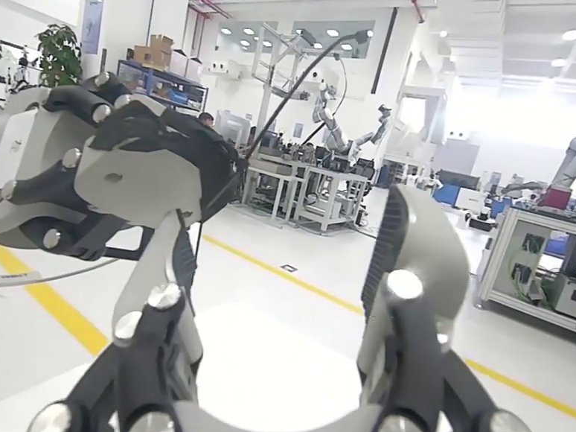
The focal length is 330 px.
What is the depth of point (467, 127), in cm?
664.7
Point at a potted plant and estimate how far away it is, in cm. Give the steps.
Position in the image: (60, 64)
Edge pixels: (40, 56), (79, 53)
Size in pixels = √((79 - 40)² + (56 - 53)²) = 39 px
Real size ≈ 55.2 cm
Distance = focal length · real size / size in pixels = 330 · 55.2 / 39 = 467.1 cm
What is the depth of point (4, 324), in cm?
145.4
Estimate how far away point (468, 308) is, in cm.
285.0
